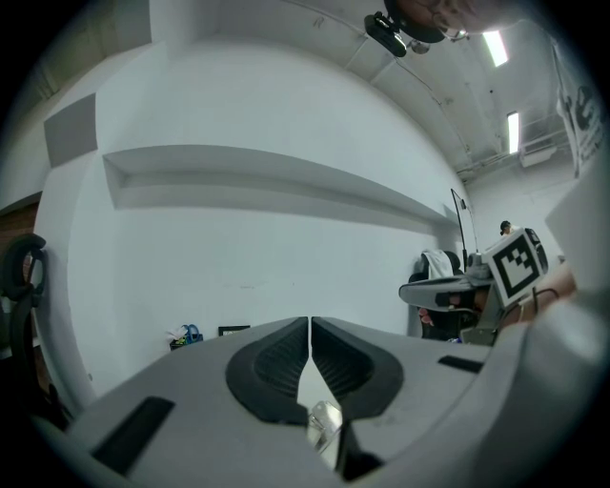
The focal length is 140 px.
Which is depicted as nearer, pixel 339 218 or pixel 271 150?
pixel 271 150

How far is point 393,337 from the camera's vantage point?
6.4 centimetres

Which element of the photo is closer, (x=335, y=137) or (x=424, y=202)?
(x=335, y=137)

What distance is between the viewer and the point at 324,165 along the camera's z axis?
19.78 inches

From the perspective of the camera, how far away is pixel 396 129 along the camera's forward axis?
0.915 metres

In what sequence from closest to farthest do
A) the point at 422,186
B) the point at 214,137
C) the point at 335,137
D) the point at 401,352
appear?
the point at 401,352 → the point at 214,137 → the point at 335,137 → the point at 422,186

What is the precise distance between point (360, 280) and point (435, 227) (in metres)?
1.284

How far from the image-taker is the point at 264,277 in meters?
0.513

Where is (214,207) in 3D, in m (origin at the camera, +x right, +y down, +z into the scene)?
(-0.341, -0.136, 0.477)

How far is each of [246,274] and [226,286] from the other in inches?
3.27

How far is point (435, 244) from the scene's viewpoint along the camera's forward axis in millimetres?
1168

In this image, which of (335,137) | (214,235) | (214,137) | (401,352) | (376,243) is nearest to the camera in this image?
(401,352)

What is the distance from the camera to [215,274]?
44.6 centimetres

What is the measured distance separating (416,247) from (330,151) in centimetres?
97.9

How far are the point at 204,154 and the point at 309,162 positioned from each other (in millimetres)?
369

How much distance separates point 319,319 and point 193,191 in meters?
0.619

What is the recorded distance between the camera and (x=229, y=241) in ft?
1.583

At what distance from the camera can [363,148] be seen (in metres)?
0.622

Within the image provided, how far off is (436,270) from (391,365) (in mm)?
1125

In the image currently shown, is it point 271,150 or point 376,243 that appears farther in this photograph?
point 376,243

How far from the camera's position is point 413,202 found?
0.812 meters

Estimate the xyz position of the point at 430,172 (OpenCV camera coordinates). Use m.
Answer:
(1.206, -0.697, 1.055)

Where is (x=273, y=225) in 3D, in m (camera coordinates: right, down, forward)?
(-0.131, -0.072, 0.558)
